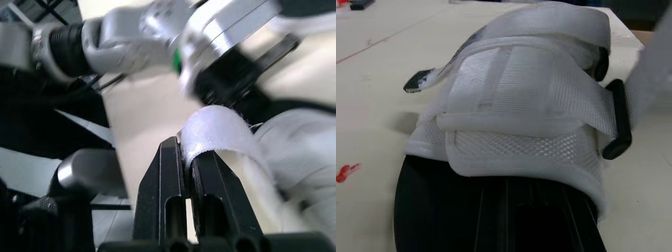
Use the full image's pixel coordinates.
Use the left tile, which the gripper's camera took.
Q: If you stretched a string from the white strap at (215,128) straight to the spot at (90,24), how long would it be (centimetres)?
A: 18.6 centimetres
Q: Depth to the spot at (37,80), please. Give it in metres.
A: 0.235 metres
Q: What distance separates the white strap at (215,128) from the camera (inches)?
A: 3.2 inches
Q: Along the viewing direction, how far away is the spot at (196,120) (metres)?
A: 0.087 metres
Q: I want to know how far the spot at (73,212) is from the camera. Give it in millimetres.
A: 325 millimetres
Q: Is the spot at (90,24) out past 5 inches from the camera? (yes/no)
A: yes
